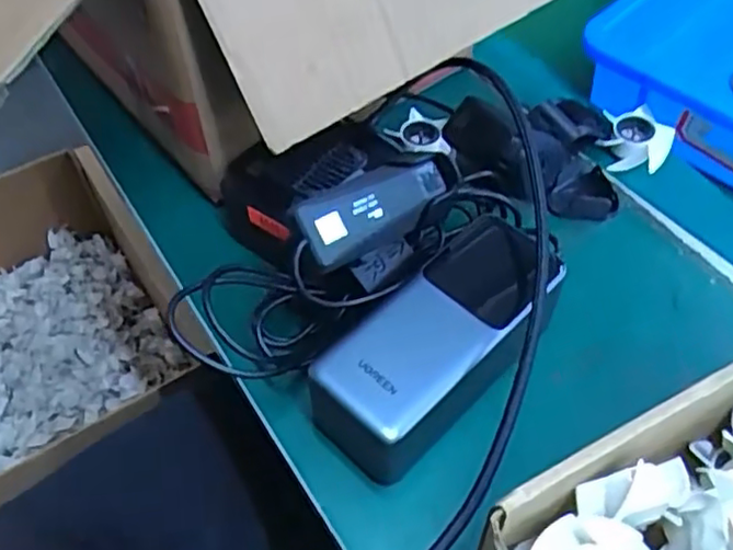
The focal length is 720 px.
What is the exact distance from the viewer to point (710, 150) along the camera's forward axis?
1.389 feet

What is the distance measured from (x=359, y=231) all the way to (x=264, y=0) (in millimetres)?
123

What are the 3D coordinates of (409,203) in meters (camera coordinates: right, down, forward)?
(0.019, -0.032, 0.322)

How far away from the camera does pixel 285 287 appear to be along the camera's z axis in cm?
35.2

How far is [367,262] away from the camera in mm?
348

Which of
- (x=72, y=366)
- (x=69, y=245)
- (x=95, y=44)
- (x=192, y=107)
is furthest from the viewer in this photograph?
(x=69, y=245)

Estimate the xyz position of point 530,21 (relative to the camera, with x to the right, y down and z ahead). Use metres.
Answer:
(0.211, -0.325, 0.923)

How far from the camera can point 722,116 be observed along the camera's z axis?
1.341 feet

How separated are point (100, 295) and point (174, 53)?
2.407ft

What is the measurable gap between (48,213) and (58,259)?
0.07 meters

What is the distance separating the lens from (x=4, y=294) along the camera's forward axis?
100.2cm

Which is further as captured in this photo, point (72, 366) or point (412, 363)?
point (72, 366)

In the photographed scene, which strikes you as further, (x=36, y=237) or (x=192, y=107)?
(x=36, y=237)

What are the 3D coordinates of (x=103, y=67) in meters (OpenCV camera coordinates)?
(-0.159, -0.125, 0.434)

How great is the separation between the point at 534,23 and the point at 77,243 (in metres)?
0.71

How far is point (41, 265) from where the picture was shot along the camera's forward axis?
1.03 metres

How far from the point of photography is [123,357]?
3.109 feet

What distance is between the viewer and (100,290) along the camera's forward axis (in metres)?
1.01

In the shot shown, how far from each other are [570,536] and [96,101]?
0.39 metres

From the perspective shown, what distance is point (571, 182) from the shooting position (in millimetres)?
427

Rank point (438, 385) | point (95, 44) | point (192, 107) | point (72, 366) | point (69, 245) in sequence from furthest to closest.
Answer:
point (69, 245)
point (72, 366)
point (95, 44)
point (192, 107)
point (438, 385)

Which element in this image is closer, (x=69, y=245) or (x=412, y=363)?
(x=412, y=363)

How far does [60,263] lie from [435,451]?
84.9cm
